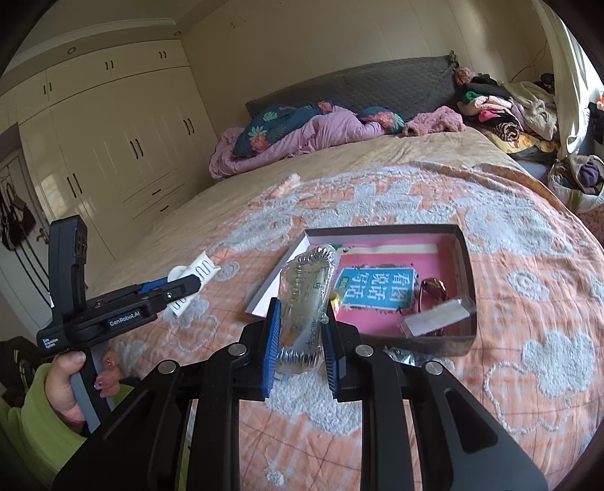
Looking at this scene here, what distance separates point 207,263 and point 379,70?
2153 mm

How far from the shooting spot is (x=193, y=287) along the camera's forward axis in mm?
210

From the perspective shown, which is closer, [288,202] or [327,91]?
[288,202]

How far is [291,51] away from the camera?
1.77m

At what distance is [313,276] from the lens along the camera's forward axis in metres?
0.12

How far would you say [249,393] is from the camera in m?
0.06

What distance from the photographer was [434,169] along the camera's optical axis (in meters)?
0.64

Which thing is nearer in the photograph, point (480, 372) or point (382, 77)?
point (480, 372)

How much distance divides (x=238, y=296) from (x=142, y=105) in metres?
2.65

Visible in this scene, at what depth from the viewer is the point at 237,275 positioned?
484 mm

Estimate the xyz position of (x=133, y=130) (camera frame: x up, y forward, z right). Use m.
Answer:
(1.217, 1.714, -1.730)

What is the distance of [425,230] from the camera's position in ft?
1.20

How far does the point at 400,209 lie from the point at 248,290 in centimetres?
38.8

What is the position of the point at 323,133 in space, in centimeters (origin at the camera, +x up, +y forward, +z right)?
(77.4, 142.5, 15.6)

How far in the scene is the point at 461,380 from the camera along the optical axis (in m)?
0.18

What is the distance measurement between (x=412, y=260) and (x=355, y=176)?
511 millimetres

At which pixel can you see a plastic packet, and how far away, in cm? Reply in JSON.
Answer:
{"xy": [305, 291], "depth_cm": 11.9}

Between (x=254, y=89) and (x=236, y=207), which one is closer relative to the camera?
(x=236, y=207)
